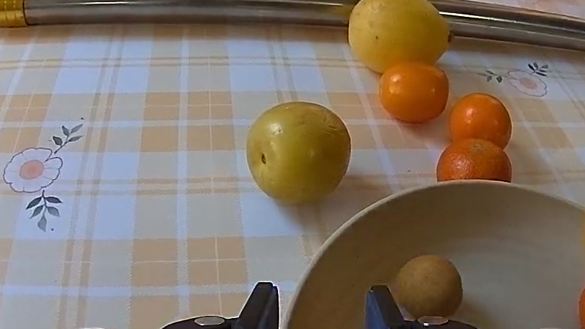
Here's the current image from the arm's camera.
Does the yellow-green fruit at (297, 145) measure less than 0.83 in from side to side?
nope

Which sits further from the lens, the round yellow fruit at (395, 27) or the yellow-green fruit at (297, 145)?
That would be the round yellow fruit.

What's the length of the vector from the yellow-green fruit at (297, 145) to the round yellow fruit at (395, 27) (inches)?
roughly 4.7 in

